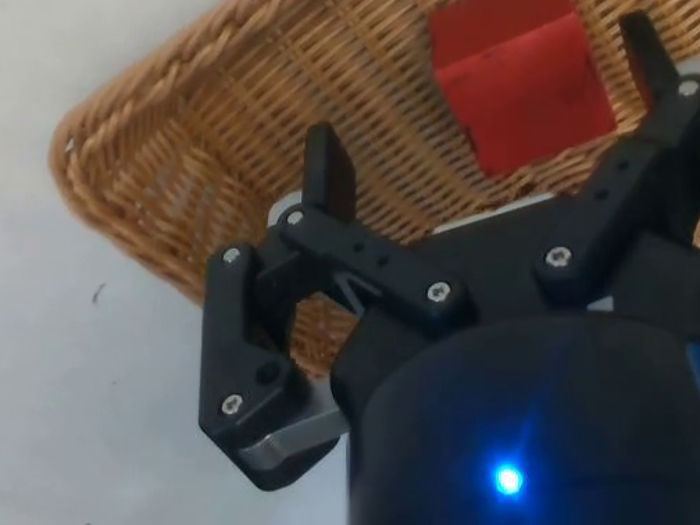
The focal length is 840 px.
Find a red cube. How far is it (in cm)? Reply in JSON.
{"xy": [522, 68], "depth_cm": 28.1}
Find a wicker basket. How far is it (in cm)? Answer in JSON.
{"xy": [207, 150], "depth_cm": 36.2}
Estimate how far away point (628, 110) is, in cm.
35.7
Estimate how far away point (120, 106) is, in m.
0.291
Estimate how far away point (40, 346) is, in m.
0.459
